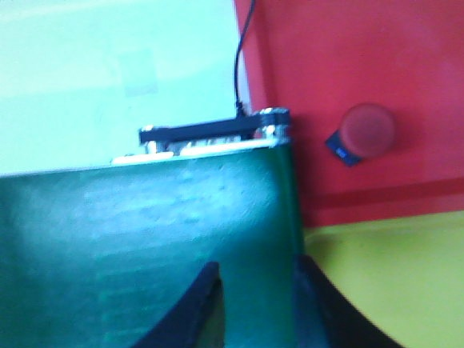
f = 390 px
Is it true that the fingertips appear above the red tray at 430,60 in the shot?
No.

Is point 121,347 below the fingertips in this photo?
Yes.

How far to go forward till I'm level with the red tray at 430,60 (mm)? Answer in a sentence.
The approach depth from the fingertips to the red tray at 430,60 is about 251 mm.

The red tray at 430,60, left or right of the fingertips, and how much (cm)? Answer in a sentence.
To line the gripper up with the red tray at 430,60, it needs to move 14.4 cm to the right.

